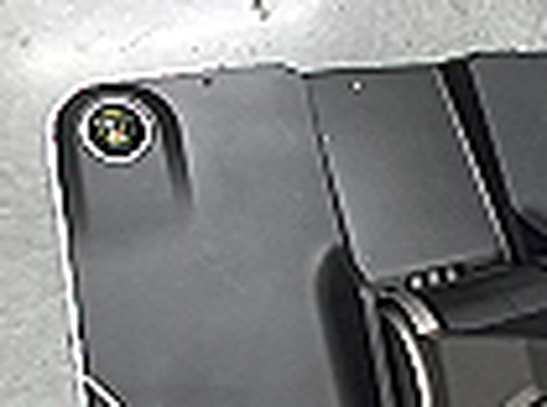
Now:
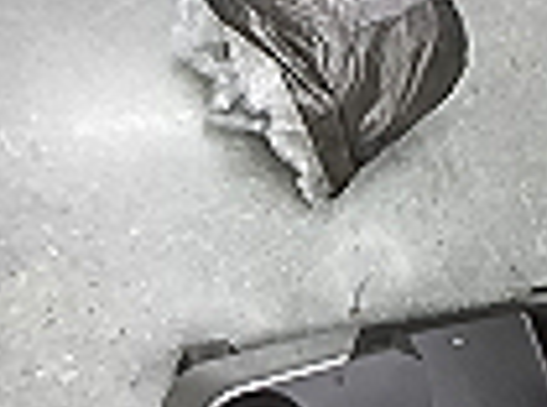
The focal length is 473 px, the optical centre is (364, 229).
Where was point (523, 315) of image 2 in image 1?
[434, 70]
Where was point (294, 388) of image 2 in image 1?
[162, 86]
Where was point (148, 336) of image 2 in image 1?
hidden
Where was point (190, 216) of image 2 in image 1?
[103, 12]
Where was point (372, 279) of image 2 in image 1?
hidden
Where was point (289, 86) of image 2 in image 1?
out of view
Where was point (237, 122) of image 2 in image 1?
out of view
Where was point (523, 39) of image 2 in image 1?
out of view
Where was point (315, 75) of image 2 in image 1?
out of view
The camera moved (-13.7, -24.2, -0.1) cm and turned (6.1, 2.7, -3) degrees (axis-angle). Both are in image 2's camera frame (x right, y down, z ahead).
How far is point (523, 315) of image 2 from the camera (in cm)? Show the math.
Same point in image 1: (434, 70)
Lens distortion: small
Without the rotation = (434, 70) rotated by (-6.1, -2.7, 3) degrees = (416, 128)
Shift in y = 128 - 315 = -187 px
Pixels from centre = 128 - 229 = -101 px
Depth = (focal length * move down - pixels from centre * move ahead) / shift = (473 * (-24.2) - (-101) * (-0.1)) / (-187) = (-11446.6 - 10.1) / (-187) = -11456.7 / (-187) = 61.3 cm
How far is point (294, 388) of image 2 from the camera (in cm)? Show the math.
Same point in image 1: (162, 86)
Lens distortion: small
Without the rotation = (162, 86) rotated by (-6.1, -2.7, 3) degrees = (148, 126)
Shift in y = 126 - 388 = -262 px
Pixels from centre = 126 - 229 = -103 px
Depth = (focal length * move down - pixels from centre * move ahead) / shift = (473 * (-24.2) - (-103) * (-0.1)) / (-262) = (-11446.6 - 10.3) / (-262) = -11456.9 / (-262) = 43.7 cm
